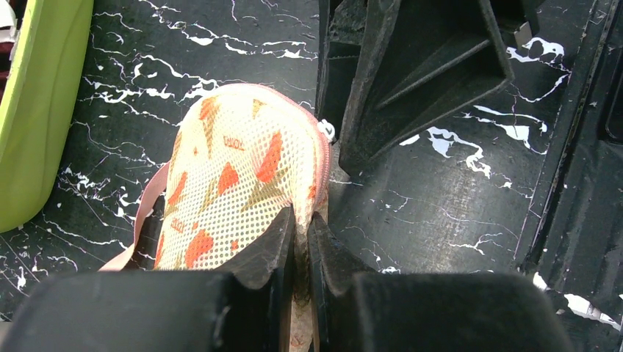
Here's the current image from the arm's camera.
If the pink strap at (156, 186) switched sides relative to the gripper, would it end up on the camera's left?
no
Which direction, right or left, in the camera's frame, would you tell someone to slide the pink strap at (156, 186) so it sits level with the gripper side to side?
right
